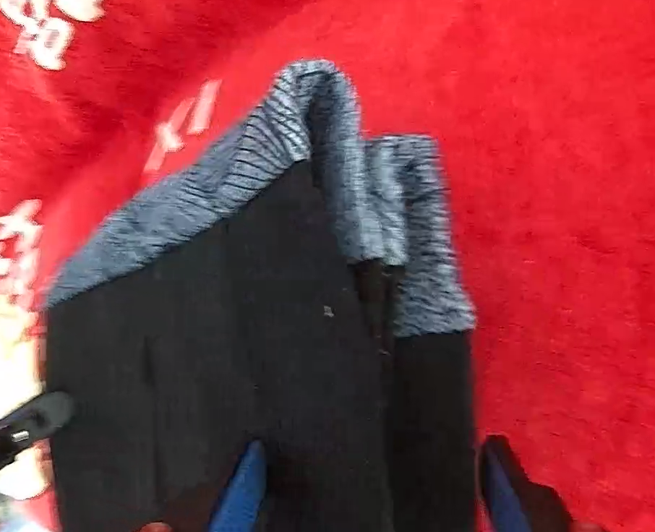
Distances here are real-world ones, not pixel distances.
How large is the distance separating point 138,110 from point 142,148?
0.044m

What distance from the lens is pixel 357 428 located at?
124 mm

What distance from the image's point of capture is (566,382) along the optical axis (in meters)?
0.135

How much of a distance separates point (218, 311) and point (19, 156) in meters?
0.483

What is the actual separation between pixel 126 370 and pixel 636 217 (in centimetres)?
23.3

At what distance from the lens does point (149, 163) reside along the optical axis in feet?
1.292

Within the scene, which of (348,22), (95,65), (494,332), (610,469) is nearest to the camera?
(610,469)

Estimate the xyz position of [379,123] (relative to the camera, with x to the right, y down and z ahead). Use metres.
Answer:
(0.024, -0.072, 0.214)

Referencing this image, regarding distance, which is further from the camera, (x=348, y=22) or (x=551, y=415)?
(x=348, y=22)

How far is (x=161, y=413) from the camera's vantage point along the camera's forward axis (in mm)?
180

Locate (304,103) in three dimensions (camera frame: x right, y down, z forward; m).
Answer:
(-0.009, -0.056, 0.147)

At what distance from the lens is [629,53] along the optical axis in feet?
0.469

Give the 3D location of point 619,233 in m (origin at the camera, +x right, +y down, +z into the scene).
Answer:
(0.103, -0.015, 0.134)

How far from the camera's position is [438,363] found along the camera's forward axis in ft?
0.480

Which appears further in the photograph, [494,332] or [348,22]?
[348,22]

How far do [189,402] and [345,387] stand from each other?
0.249 ft

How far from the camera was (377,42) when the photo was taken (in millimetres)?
232

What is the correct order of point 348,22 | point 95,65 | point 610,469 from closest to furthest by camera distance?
point 610,469 → point 348,22 → point 95,65

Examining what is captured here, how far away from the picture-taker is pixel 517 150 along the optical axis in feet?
0.544

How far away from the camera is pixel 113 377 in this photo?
208 mm

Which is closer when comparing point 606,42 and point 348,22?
point 606,42

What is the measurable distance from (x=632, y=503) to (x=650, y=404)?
0.036m

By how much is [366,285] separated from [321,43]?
0.649 ft
